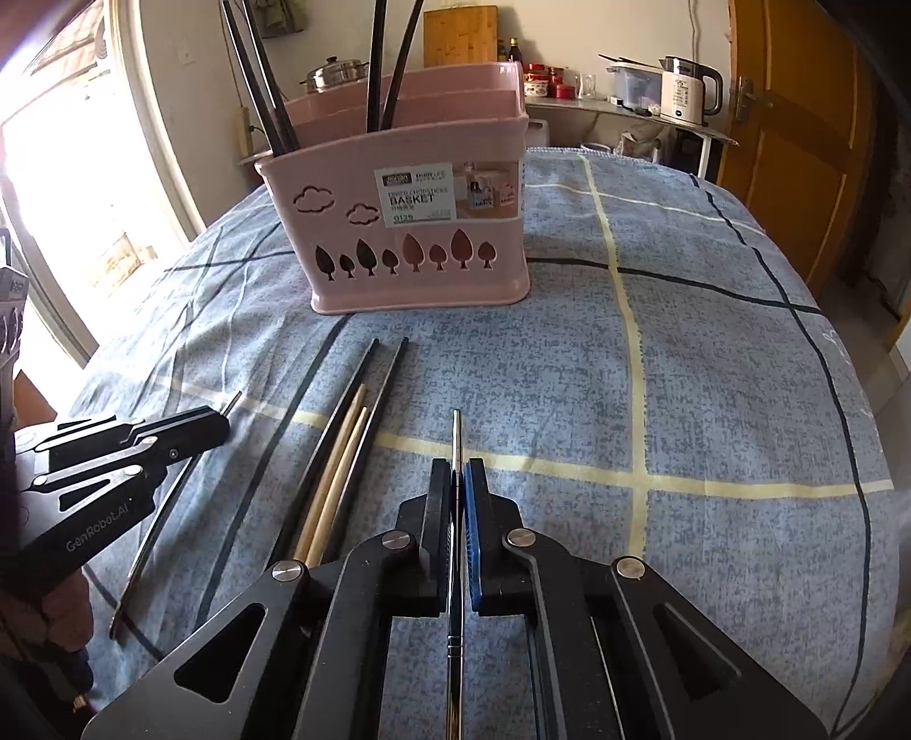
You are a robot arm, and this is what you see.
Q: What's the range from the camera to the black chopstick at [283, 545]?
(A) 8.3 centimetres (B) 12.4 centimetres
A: (B)
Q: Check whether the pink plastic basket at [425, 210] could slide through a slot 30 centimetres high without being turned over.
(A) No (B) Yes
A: (B)
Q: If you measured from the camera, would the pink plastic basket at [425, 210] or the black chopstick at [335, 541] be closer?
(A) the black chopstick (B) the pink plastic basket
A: (A)
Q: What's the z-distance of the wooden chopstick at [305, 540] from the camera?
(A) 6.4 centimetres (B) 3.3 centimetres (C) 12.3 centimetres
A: (C)
